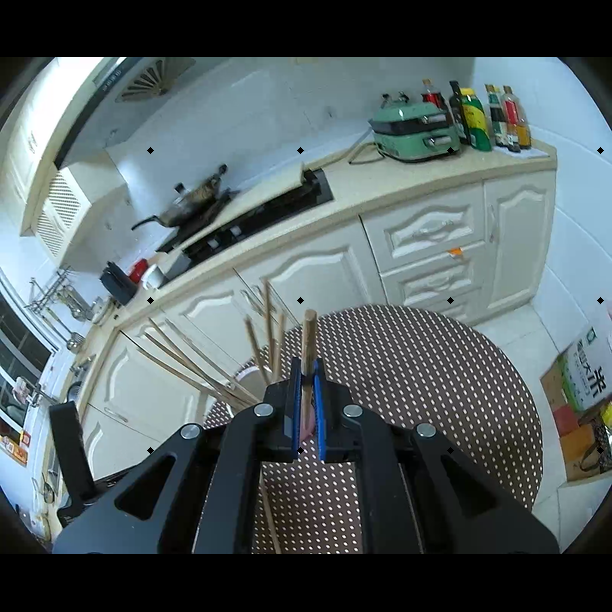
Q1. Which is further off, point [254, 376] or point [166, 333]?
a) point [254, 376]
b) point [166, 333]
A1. b) point [166, 333]

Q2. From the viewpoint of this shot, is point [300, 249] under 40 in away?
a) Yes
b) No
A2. a) Yes

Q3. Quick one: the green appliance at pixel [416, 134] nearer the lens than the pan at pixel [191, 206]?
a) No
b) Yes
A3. b) Yes

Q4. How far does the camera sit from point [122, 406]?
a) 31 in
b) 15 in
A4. a) 31 in

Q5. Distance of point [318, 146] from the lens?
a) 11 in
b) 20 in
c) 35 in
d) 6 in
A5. c) 35 in

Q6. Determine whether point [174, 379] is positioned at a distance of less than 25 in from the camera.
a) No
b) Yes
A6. a) No

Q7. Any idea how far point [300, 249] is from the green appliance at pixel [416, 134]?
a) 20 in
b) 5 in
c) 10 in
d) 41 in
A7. a) 20 in

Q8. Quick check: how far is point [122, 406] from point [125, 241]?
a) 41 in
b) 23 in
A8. a) 41 in

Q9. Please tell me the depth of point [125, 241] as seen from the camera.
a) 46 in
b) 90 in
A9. a) 46 in

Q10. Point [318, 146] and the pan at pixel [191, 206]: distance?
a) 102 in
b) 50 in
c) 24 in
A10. c) 24 in

